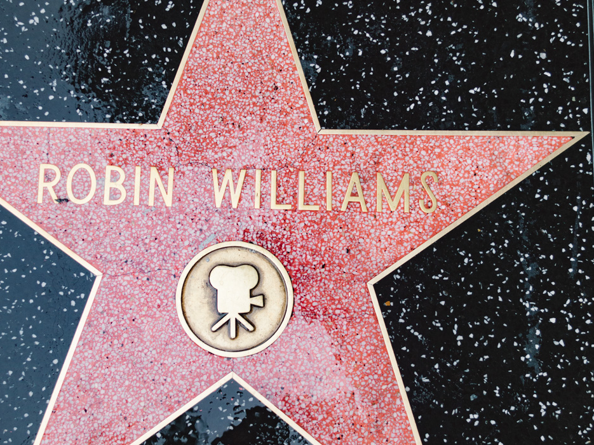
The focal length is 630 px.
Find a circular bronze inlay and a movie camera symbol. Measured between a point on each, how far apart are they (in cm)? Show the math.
Circular bronze inlay: pixel (234, 299), depth: about 80.4 cm
Movie camera symbol: pixel (234, 295), depth: about 80.4 cm
Offset across the image: about 0.5 cm
Depth offset = 80.4 - 80.4 = 0.0 cm
Total distance = sqrt(offset across the image^2 + depth offset^2) = sqrt(0.5^2 + 0.0^2) = 0.5 cm
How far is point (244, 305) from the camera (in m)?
0.80
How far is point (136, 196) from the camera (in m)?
0.82
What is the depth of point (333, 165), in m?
0.82
